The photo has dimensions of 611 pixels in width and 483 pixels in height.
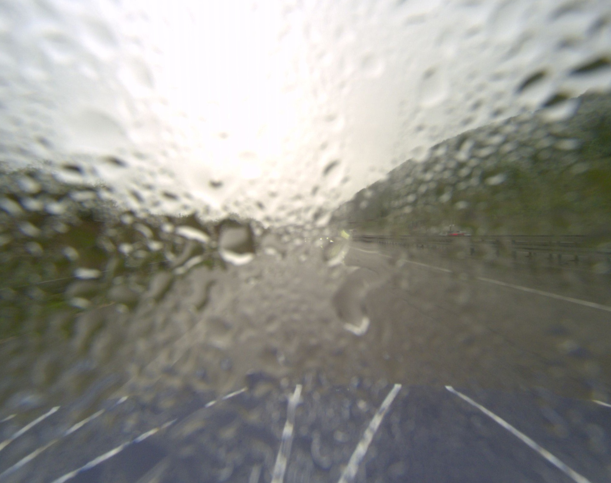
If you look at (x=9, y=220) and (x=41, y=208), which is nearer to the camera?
(x=9, y=220)

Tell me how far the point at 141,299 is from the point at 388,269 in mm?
9713

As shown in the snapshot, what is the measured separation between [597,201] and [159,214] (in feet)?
185

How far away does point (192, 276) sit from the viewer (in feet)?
41.5

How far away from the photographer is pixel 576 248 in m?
13.2

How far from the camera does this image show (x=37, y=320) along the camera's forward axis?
6335 mm

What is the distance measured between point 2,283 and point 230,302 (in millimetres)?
7338

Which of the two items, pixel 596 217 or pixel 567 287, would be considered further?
pixel 596 217

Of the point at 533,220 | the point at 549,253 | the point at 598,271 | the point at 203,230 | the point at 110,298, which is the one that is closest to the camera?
the point at 110,298

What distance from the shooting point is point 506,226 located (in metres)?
49.6

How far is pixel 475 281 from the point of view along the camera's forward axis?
9681 mm

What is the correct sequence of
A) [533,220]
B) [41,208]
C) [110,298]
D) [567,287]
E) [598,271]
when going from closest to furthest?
[110,298] → [598,271] → [567,287] → [41,208] → [533,220]

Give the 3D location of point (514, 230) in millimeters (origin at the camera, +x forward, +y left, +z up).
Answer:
(46596, -32774, 1764)

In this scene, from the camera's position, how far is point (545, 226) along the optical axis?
135ft

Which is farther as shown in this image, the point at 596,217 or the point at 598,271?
the point at 596,217

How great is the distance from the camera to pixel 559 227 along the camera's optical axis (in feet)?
127

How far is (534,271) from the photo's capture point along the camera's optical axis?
45.6ft

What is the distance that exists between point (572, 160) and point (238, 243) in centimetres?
7043

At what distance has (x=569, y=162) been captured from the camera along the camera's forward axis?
61982 mm

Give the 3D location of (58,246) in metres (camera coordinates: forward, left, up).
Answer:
(12.56, 10.89, -0.23)

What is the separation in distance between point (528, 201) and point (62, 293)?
67.8m

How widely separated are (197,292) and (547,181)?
80092 millimetres

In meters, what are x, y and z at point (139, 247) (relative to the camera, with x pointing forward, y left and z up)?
(18.02, 10.41, -0.38)
